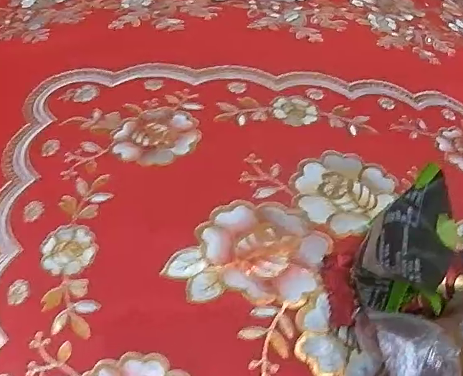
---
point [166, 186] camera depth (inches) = 8.6
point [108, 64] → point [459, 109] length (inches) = 9.6
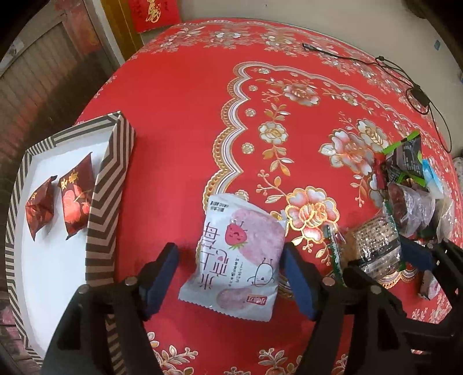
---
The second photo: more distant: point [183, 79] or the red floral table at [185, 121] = point [183, 79]
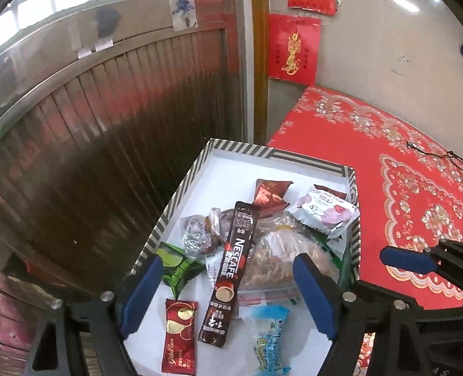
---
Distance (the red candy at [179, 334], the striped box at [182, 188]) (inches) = 6.6
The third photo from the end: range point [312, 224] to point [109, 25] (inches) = 8.6
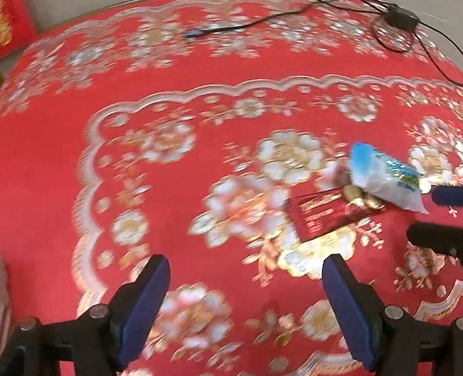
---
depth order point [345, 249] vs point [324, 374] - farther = point [345, 249]
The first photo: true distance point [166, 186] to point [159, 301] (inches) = 2.4
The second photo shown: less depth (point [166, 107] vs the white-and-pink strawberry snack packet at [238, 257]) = white-and-pink strawberry snack packet at [238, 257]
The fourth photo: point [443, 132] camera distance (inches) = 9.5
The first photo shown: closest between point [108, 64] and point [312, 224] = point [312, 224]
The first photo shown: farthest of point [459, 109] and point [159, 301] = point [459, 109]
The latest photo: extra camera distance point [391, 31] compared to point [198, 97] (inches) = 4.2
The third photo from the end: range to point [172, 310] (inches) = 4.2
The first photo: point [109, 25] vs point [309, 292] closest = point [309, 292]
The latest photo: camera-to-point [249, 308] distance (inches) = 6.3
